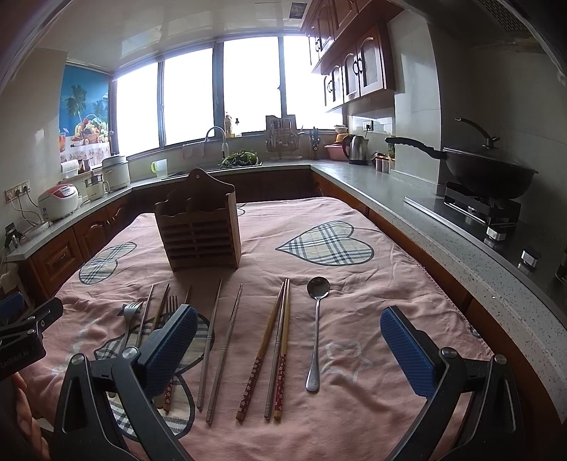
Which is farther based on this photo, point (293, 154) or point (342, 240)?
point (293, 154)

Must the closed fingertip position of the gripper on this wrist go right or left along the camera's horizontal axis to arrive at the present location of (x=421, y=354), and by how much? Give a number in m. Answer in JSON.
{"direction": "right", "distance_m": 0.050}

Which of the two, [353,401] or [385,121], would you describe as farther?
[385,121]

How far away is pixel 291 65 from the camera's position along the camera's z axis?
1733 mm

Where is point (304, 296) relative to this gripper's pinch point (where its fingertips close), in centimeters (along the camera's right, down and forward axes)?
(2.3, 4.4, 19.0)

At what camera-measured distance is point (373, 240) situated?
0.465 meters

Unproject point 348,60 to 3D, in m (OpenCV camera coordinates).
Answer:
(0.418, -1.276, 1.077)

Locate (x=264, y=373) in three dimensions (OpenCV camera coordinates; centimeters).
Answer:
(-2.6, 14.2, 20.7)

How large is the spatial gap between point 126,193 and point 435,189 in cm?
193.6

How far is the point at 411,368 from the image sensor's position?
6.9 centimetres

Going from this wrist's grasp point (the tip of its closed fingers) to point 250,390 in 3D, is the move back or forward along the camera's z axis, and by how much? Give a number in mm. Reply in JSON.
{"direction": "forward", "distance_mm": 54}

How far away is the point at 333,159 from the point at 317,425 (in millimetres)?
1945

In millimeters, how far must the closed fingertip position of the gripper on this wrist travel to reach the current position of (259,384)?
133

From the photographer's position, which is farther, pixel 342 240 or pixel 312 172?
pixel 312 172

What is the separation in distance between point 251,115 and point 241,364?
2273 mm

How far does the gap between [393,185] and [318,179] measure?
1.960 feet

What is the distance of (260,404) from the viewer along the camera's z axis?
17.1 cm

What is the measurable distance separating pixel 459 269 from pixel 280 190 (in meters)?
1.383

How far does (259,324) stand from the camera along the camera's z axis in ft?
0.891

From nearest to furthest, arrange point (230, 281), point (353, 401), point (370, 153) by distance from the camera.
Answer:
1. point (353, 401)
2. point (230, 281)
3. point (370, 153)

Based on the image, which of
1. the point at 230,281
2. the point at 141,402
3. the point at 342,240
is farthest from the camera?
the point at 342,240

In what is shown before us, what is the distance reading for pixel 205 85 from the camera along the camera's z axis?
1737 millimetres

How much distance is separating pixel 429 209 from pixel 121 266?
0.778 meters

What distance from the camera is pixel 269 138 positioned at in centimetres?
171.7

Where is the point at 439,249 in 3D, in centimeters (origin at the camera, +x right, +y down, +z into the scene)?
(27.1, 1.1, 32.3)

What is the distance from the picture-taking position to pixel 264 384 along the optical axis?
19.3 cm

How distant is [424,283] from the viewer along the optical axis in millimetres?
311
